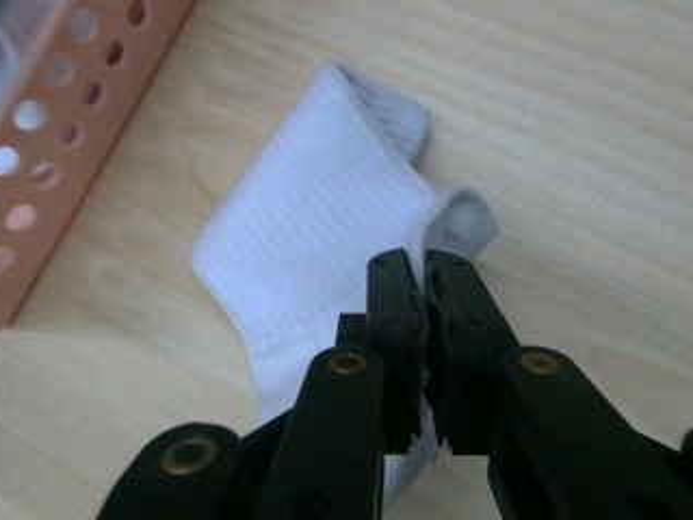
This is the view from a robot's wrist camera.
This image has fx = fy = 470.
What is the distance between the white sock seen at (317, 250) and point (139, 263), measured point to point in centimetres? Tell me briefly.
approx 6.9 cm
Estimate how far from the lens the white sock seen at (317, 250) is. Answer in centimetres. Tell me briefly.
It's 14.5 cm away.
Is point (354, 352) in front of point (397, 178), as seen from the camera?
Yes
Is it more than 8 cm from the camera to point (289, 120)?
Yes
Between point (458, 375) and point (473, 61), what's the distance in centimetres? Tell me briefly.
About 12.5 cm apart.
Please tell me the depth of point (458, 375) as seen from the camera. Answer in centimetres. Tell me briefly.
I'd say 7.6 cm.
